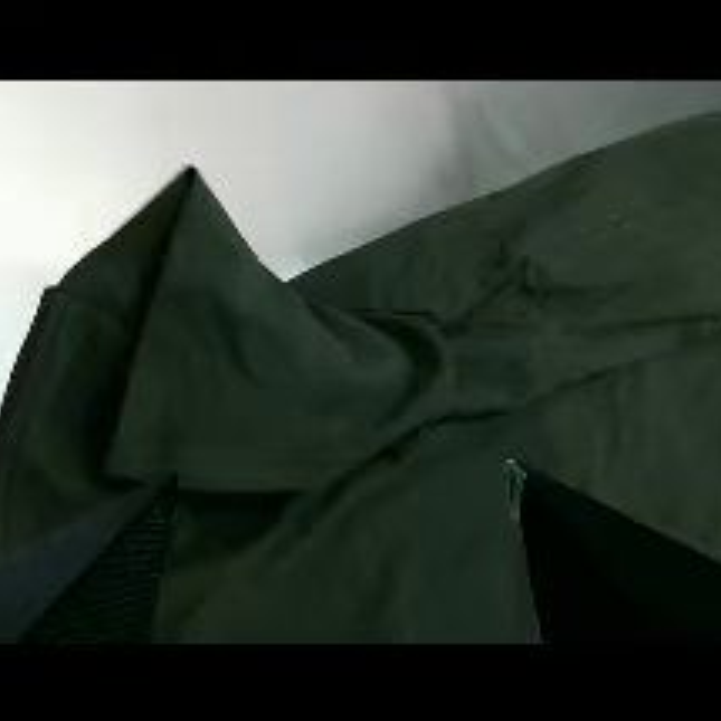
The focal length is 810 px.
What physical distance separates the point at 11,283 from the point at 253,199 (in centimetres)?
12.7

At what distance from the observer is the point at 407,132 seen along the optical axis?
1.549 ft

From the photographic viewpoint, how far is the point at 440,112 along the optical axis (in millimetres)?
487

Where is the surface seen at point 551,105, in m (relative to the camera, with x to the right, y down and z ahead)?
(0.125, -0.166, 0.532)

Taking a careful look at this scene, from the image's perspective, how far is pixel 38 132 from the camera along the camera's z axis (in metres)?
0.369

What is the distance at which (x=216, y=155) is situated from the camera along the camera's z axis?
41.0cm

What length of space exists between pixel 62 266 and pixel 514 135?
29.3cm

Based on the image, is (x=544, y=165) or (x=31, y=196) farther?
(x=544, y=165)

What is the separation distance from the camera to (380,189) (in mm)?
455

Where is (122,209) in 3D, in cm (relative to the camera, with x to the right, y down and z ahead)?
(-11.3, -7.2, 38.2)

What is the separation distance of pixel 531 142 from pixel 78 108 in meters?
0.279

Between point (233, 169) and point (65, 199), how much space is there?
0.087m

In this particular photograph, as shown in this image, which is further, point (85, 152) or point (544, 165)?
point (544, 165)

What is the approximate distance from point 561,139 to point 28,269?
34.5 cm

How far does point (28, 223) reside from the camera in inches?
14.14

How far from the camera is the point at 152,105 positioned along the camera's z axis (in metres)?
0.399

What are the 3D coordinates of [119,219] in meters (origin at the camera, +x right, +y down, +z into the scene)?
(-0.114, -0.067, 0.380)

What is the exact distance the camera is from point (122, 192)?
0.383 meters

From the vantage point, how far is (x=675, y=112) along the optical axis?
591mm
